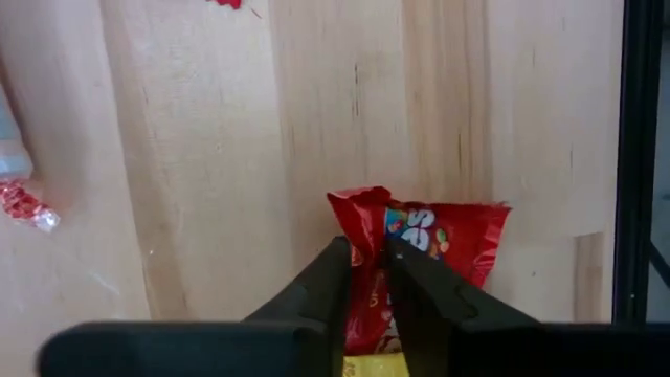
front-most of the black frame rail at pixel x=639, y=157, the shiny red packet at pixel x=440, y=236: the shiny red packet
front-most of pixel x=249, y=58, pixel x=627, y=35: pixel x=249, y=58
front-most of pixel x=129, y=289, pixel x=612, y=217: pixel x=129, y=289
front-most of pixel x=441, y=238, pixel x=652, y=209: pixel x=441, y=238
pixel x=439, y=171 camera distance: 5 in
the shiny red packet at pixel x=440, y=236 → the black frame rail at pixel x=639, y=157 length: 4 in
